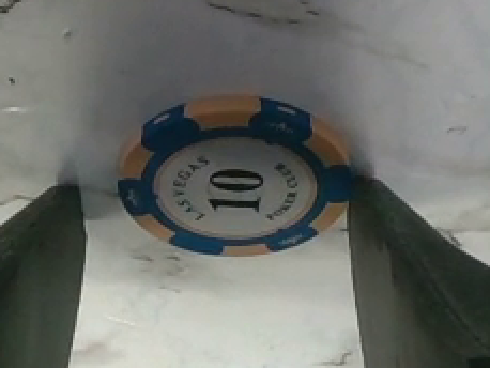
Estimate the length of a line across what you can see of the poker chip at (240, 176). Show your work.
Real span ≈ 4.0 cm
Edge pixels: (120, 176), (351, 176)
Span in pixels = 351 − 120 = 231 px
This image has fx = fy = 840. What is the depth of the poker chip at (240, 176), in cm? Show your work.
Distance from the camera = focal length × real span ÷ span in pixels = 840 × 4.0 ÷ 231 = 14.5 cm
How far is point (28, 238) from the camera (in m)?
0.113
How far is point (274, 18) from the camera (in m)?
0.122
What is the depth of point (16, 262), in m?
0.105
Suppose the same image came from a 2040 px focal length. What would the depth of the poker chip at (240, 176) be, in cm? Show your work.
Distance from the camera = focal length × real span ÷ span in pixels = 2040 × 4.0 ÷ 231 = 35.3 cm
